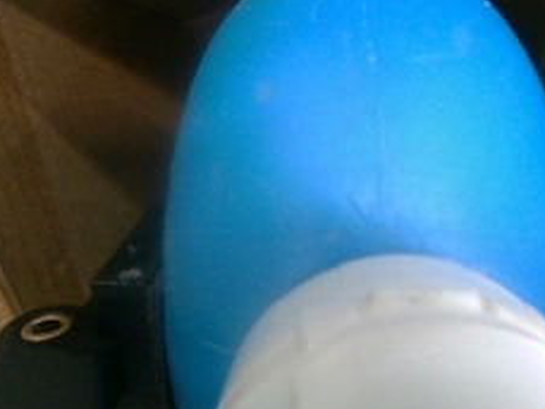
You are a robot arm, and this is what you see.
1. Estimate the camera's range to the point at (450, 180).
It's about 2.7 in away.
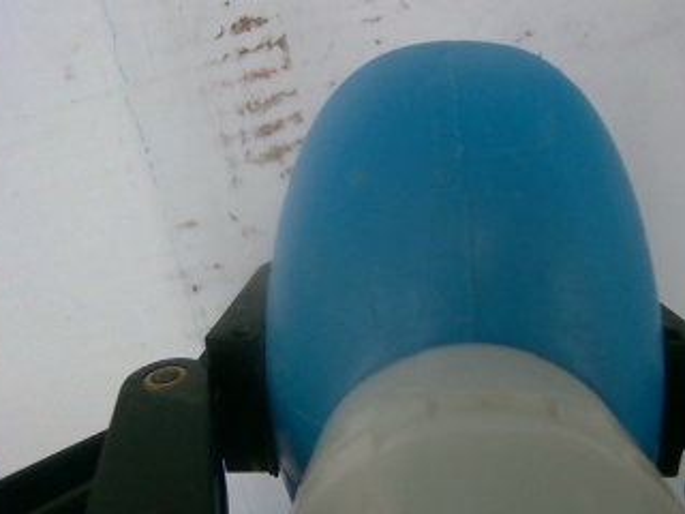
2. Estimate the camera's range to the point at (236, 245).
It's about 8.9 in away.
